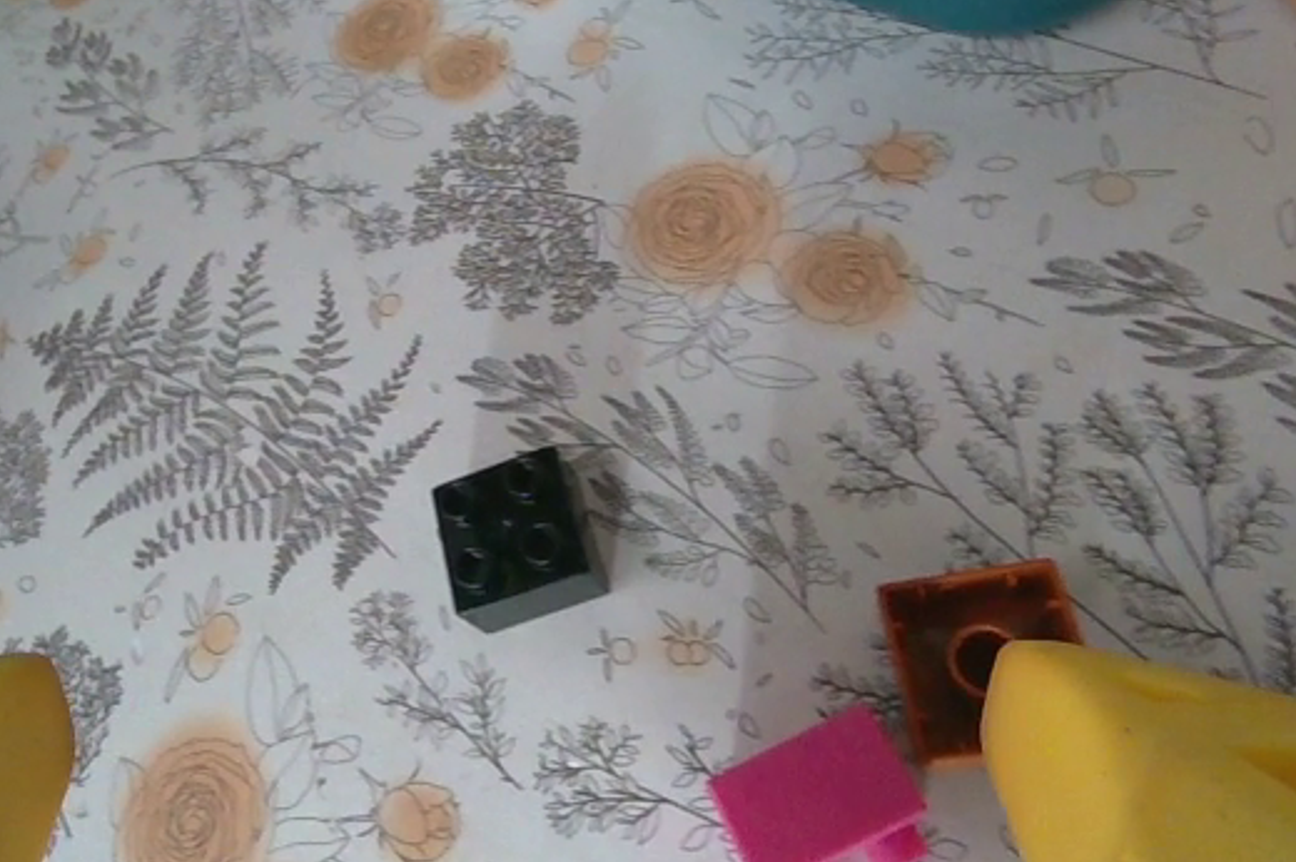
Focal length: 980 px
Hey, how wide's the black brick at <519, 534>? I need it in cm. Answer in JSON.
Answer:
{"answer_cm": 3}
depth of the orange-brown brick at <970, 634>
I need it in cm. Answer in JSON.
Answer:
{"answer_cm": 18}
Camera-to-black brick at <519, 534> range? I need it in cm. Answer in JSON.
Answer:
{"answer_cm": 21}
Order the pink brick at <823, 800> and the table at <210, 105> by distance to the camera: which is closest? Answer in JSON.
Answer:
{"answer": "pink brick"}
